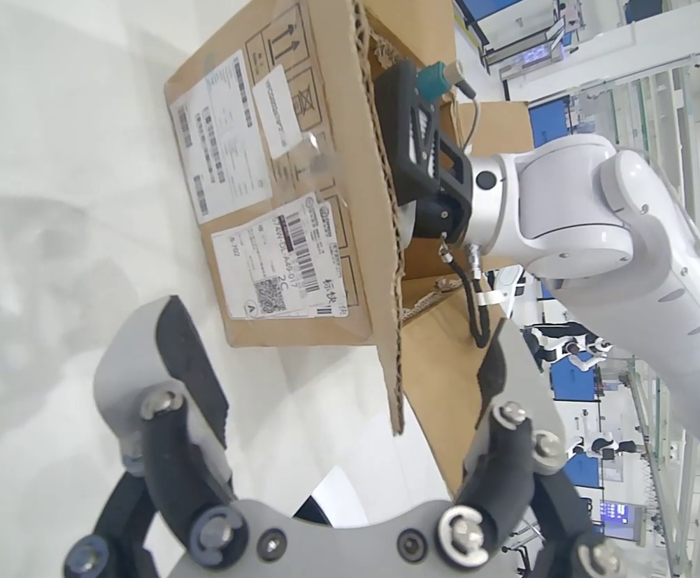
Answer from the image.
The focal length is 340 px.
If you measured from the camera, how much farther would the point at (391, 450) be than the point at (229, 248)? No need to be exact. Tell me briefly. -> The range offset of the point at (391, 450) beyond the point at (229, 248) is 138 centimeters.
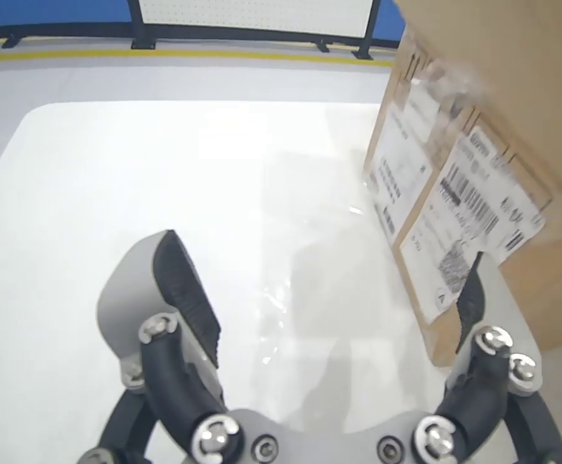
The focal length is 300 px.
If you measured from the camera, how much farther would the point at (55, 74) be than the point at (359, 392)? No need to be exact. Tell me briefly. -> The range offset of the point at (55, 74) beyond the point at (359, 392) is 146 centimeters.
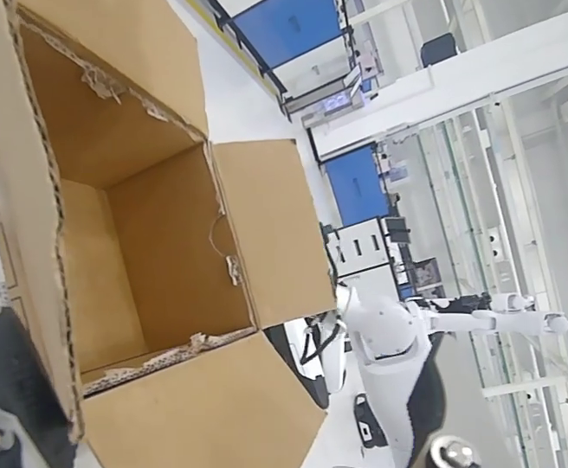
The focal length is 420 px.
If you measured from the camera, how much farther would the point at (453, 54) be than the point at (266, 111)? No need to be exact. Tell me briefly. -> The range offset of the point at (453, 54) beyond the point at (266, 111) is 193 centimeters.
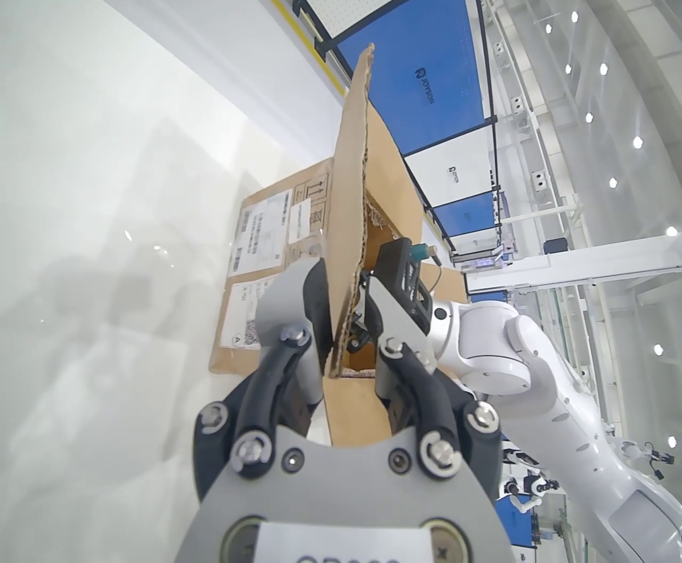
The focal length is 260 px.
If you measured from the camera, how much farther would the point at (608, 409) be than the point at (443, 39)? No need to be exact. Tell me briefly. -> The range offset of the point at (608, 409) beyond the point at (443, 39) is 395 centimeters.
